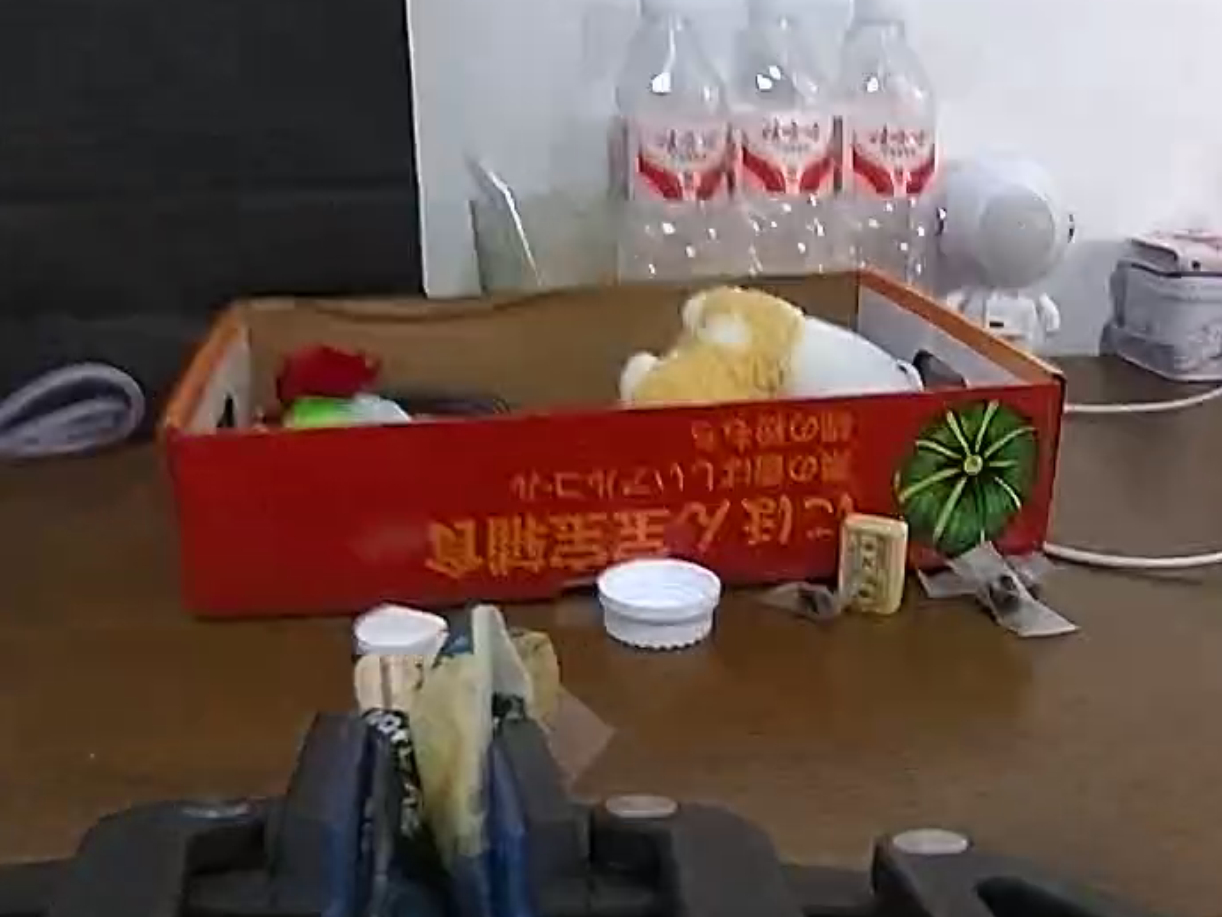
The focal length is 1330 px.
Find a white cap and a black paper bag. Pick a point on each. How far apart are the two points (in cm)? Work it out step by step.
White cap: pixel (660, 603), depth ≈ 43.7 cm
Black paper bag: pixel (181, 71), depth ≈ 67.1 cm
Difference in the image plane ≈ 32.0 cm
Depth difference = 67.1 − 43.7 = 23.4 cm
Total distance = √(difference in the image plane² + depth difference²) = √(32.0² + 23.4²) = 39.6 cm
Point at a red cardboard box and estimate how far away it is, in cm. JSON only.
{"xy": [616, 488], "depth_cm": 46.3}
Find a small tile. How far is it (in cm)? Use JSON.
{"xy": [877, 559], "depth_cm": 45.0}
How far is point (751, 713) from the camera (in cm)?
39.2
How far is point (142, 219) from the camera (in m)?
0.688
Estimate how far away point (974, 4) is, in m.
0.753
